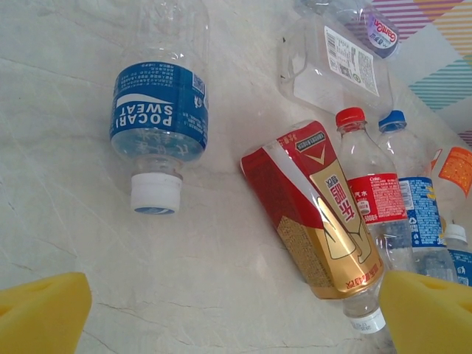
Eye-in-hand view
**Question:** If the red-and-gold bottle seen at x=317, y=214 tows the Pocari Sweat bottle seen at x=158, y=110 behind it, which way is the pair heading in the image, right or left?
**Answer:** Right.

**Question:** If this photo were flipped left to right, would the red-and-gold bottle seen at x=317, y=214 appear to the left or right of the Pocari Sweat bottle seen at x=158, y=110?
**Answer:** Left.

